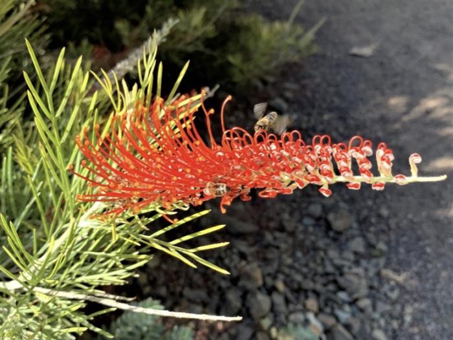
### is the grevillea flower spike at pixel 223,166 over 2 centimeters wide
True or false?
true

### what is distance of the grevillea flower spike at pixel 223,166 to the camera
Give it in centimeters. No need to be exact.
34 centimeters

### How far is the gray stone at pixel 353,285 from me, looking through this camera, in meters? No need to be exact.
0.68 meters

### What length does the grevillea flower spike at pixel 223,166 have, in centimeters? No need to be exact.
16 centimeters

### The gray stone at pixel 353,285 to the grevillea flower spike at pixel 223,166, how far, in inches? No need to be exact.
15 inches

